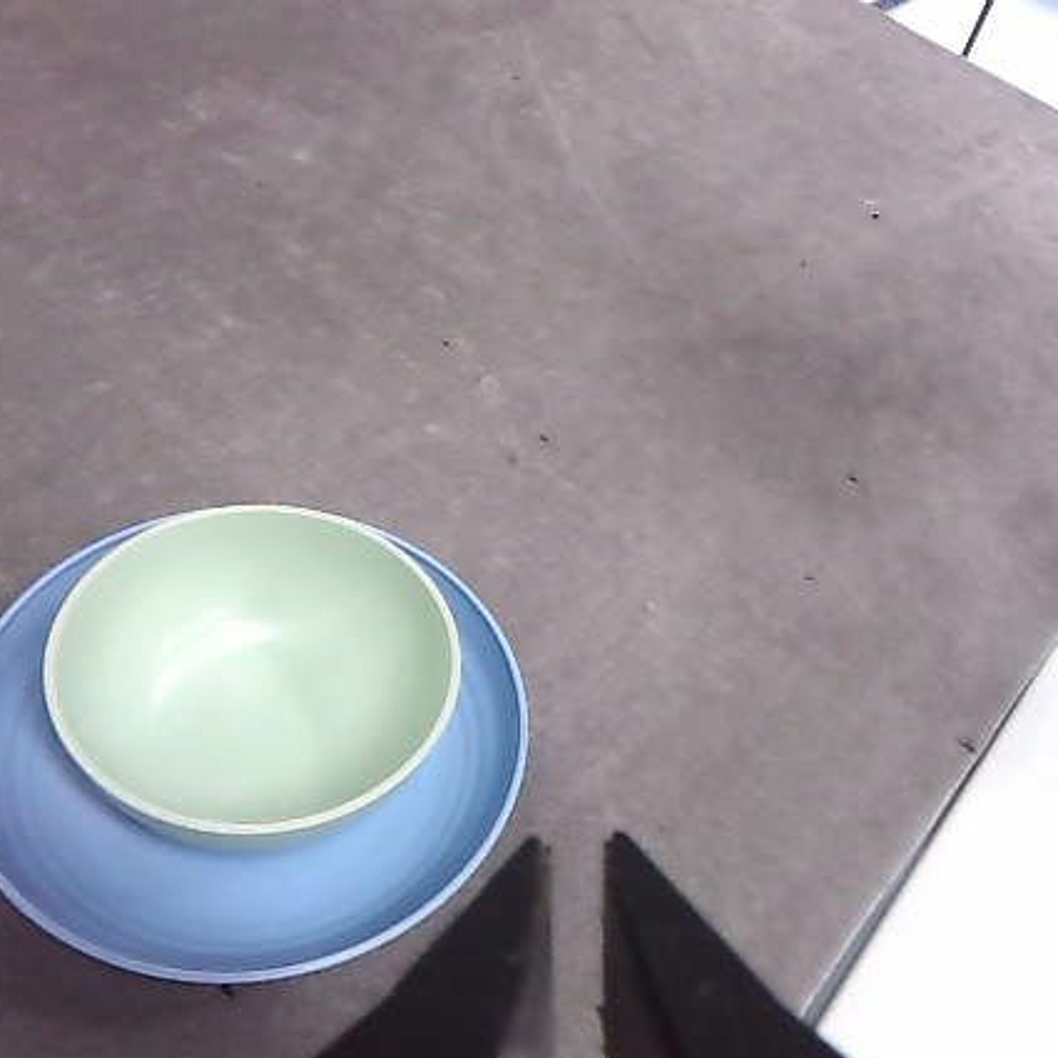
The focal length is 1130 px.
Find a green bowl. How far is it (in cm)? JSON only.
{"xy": [252, 665], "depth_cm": 45.2}
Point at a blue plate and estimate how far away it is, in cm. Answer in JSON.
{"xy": [158, 907], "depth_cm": 38.1}
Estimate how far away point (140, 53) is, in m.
0.716
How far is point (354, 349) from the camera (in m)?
0.585
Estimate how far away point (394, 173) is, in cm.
68.9
